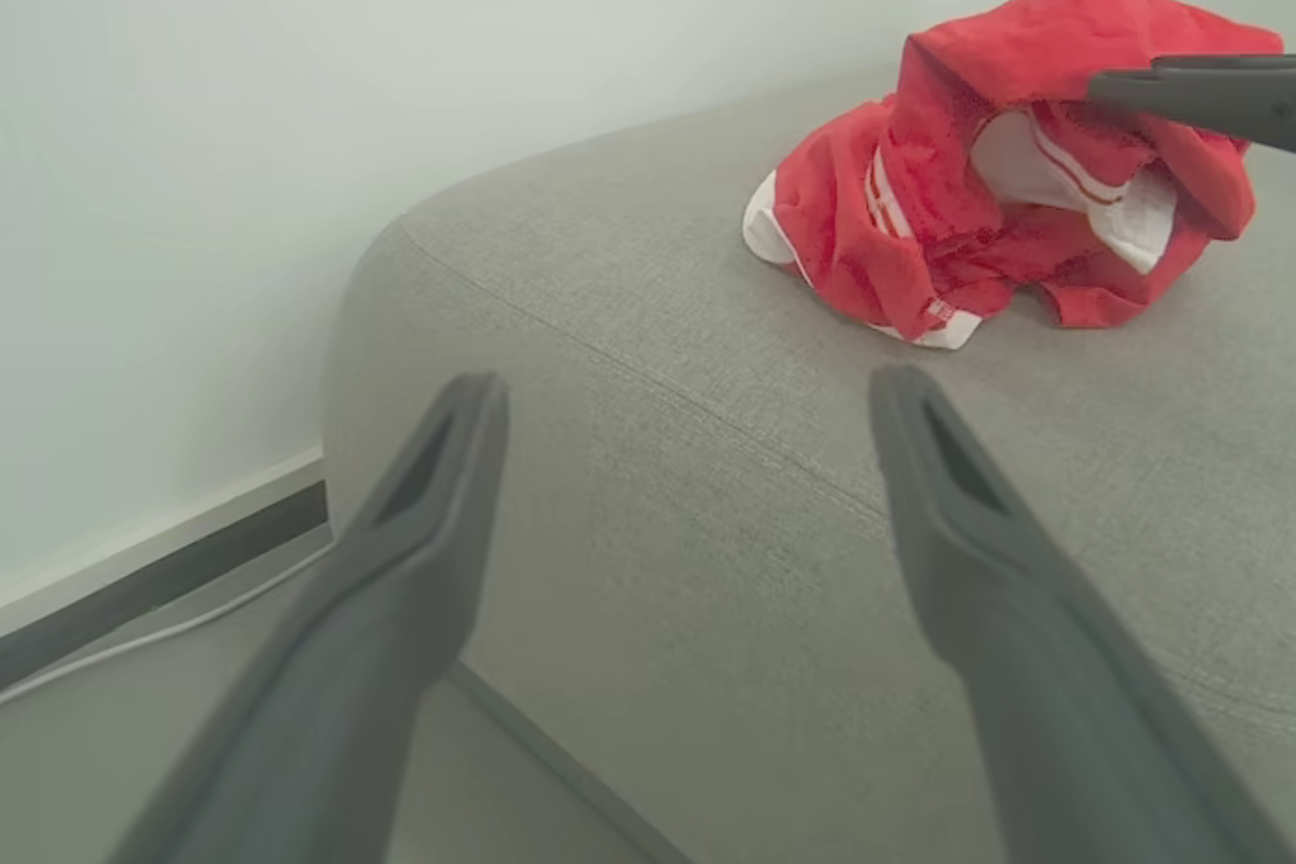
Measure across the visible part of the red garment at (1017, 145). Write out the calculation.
Real size: about 17.1 cm
Edges: (912, 36), (1159, 292)
Size in the image = sqrt((1159 - 912)^2 + (292 - 36)^2) = 356 px
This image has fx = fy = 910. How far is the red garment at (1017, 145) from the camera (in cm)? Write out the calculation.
Depth = focal length * real size / size in the image = 910 * 17.1 / 356 = 43.7 cm
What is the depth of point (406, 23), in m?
0.645
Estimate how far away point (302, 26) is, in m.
0.582
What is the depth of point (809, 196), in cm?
44.5
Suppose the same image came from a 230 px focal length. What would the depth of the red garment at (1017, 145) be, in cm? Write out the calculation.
Depth = focal length * real size / size in the image = 230 * 17.1 / 356 = 11.0 cm
